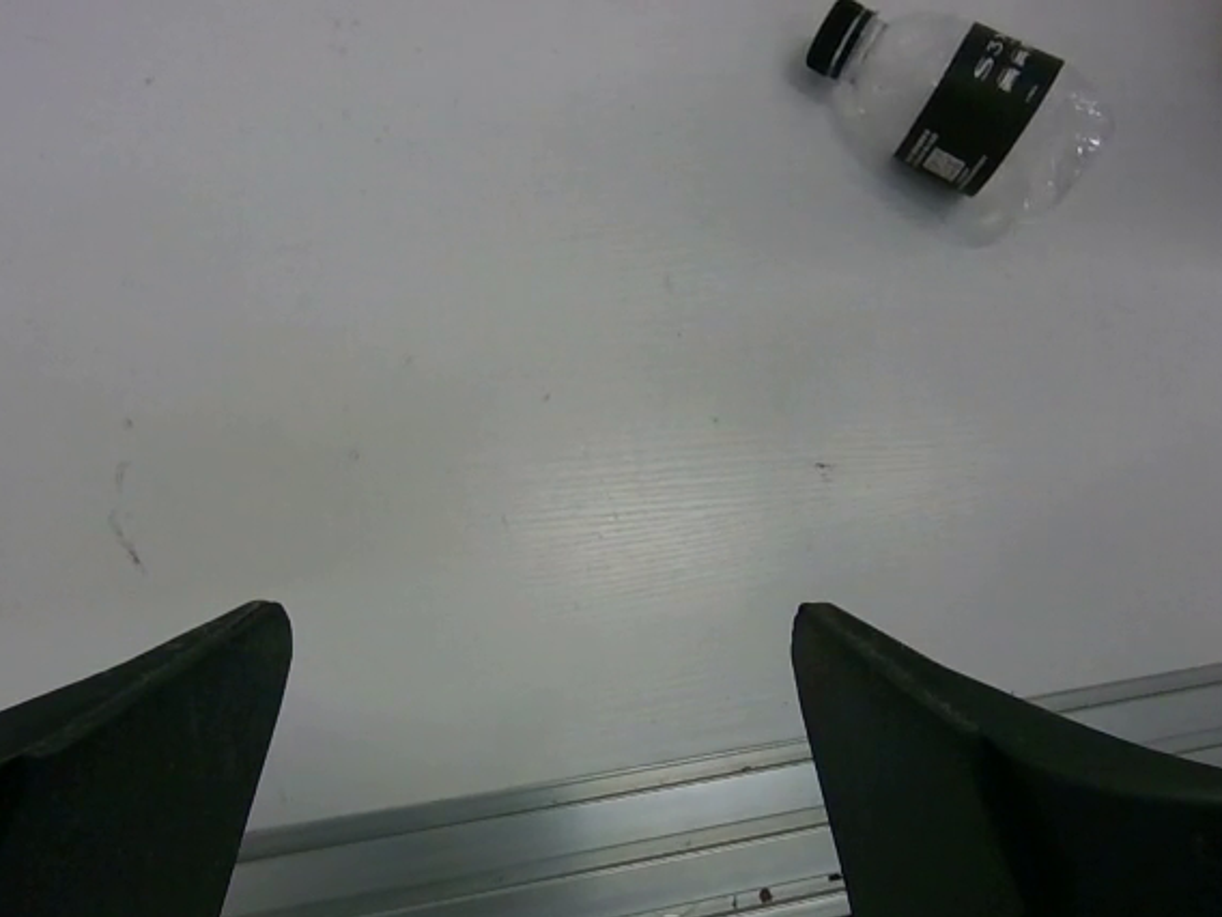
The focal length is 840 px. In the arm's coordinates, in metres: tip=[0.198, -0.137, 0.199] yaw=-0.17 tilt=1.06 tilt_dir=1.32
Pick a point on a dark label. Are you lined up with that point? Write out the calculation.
Dark label: pixel (992, 87)
Going straight down, the gripper lands at: (494, 650)
Gap right in the picture ≈ 0.206 m
Gap up in the picture ≈ 0.232 m
Picture right, in the arm's axes = (cos(yaw), sin(yaw)) = (cos(-0.17), sin(-0.17)) = (0.986, -0.169)
Picture up, in the arm's axes = (-sin(yaw), cos(yaw)) = (0.169, 0.986)
Move = gap right × picture right + gap up × picture up = 0.206 × (0.986, -0.169) + 0.232 × (0.169, 0.986) = (0.242, 0.194) m
Target = tip + move = (0.198, -0.137) + (0.242, 0.194) = (0.440, 0.057) m
Distance to move = √(0.242² + 0.194²) = 0.310 m
Lined up (within 0.02 m)? 0.310 ≥ 0.02, so no
